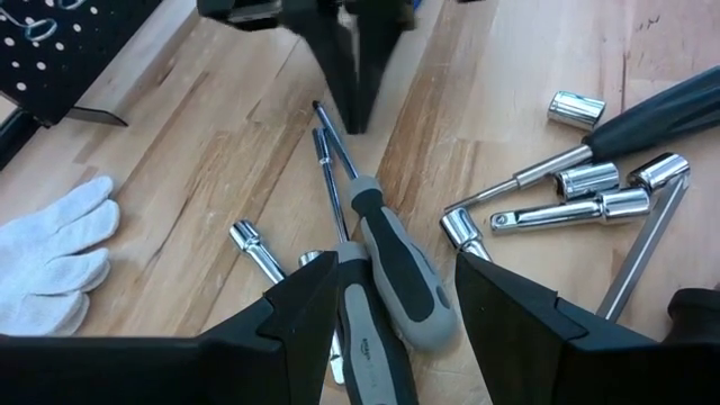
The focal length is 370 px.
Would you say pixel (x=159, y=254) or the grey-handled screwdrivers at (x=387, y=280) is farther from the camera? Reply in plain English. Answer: Comparing the grey-handled screwdrivers at (x=387, y=280) and pixel (x=159, y=254), the more distant object is pixel (x=159, y=254).
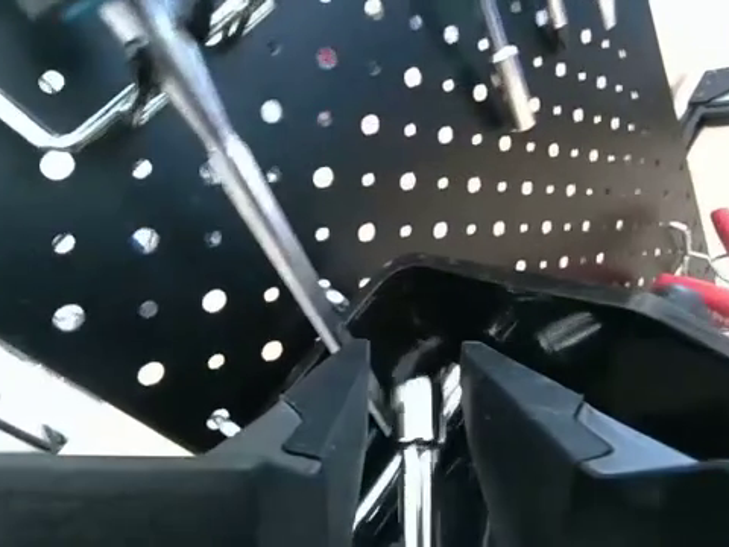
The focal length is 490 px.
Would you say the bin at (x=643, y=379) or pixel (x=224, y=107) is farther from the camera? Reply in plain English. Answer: Comparing pixel (x=224, y=107) and the bin at (x=643, y=379), the more distant object is pixel (x=224, y=107).
